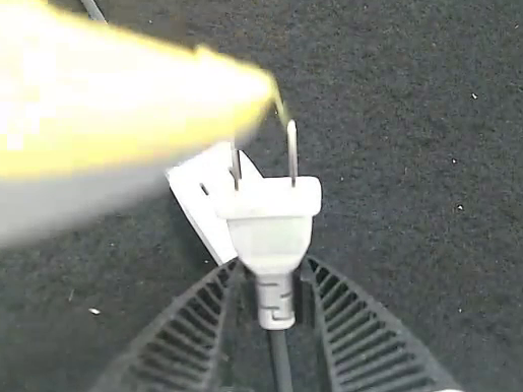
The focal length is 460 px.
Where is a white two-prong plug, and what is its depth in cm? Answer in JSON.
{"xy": [269, 214], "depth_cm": 10.9}
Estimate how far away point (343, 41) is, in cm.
23.2
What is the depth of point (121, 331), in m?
0.166
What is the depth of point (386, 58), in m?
0.232
